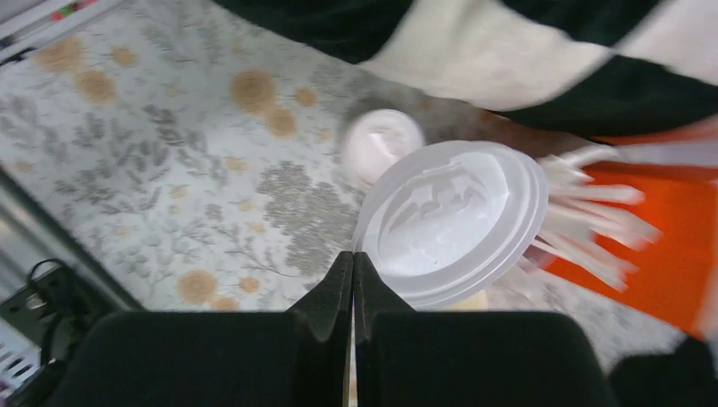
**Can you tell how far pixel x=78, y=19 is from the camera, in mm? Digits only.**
325

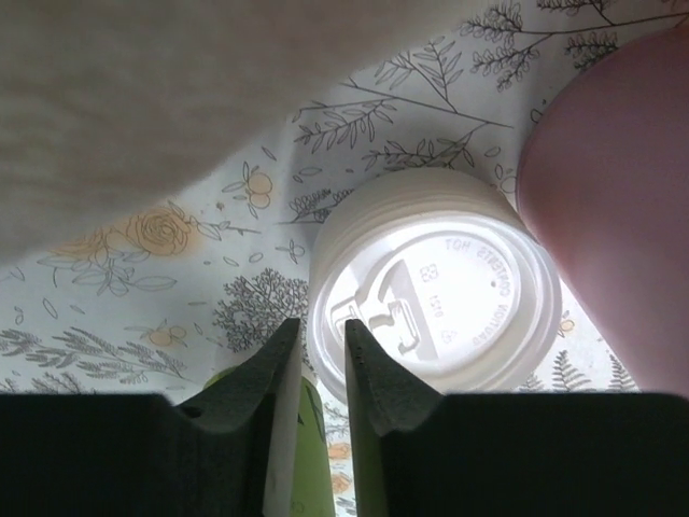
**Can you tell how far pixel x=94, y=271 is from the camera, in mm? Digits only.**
216

